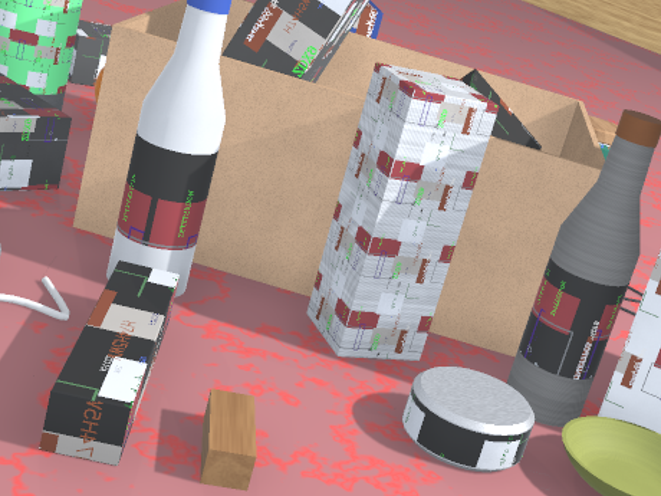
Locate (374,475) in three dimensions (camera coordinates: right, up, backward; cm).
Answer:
(2.7, -13.9, -68.8)

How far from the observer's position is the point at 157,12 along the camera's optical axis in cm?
97.1

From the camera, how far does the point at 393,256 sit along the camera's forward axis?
810 millimetres

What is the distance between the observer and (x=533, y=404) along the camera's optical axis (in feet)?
2.655

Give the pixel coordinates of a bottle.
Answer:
(586, 281)

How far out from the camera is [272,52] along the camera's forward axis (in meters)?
0.925

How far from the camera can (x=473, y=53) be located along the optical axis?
2.403 m

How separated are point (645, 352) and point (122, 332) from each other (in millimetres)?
361

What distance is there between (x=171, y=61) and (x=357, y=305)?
218 mm

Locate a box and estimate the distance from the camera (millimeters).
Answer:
(311, 0), 909 millimeters

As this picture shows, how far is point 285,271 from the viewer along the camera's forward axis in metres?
0.919

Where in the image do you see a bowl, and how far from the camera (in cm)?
(637, 466), 77.5 cm

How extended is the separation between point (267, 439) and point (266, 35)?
1.210 ft

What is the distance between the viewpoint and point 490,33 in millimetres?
2798

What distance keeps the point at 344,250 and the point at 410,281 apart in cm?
5.5

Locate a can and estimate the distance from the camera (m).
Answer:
[467,419], 0.710 m

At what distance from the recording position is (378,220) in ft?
2.601

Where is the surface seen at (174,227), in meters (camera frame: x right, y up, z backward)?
(-0.113, 0.015, -0.826)
